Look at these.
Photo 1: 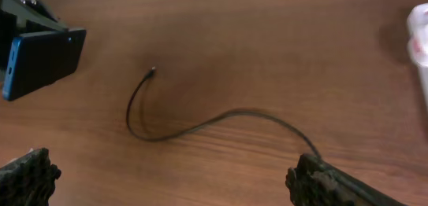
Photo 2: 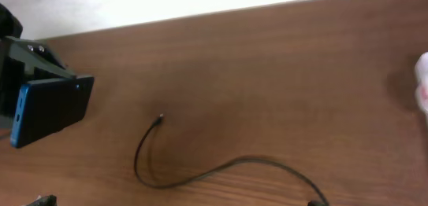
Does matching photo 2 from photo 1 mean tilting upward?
yes
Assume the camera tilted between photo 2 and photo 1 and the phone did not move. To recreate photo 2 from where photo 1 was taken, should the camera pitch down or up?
up
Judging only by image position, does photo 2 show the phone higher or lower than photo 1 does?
lower
